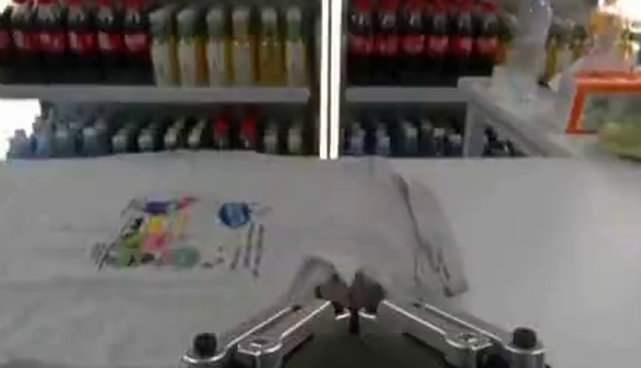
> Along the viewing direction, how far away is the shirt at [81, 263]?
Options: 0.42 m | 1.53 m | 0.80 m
0.42 m
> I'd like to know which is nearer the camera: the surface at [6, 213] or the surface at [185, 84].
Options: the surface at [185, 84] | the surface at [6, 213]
the surface at [6, 213]
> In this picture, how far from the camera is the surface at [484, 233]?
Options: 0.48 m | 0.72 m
0.48 m
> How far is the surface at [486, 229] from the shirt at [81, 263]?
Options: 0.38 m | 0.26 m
0.38 m
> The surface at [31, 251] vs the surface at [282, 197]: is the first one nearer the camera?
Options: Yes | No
Yes
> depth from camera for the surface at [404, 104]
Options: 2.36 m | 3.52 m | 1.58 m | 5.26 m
1.58 m
